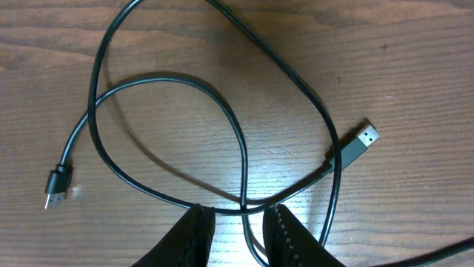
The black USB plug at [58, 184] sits 7.0 inches from the gripper's fingertips.
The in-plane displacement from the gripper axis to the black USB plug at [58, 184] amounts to 5.8 inches left and 2.0 inches down.
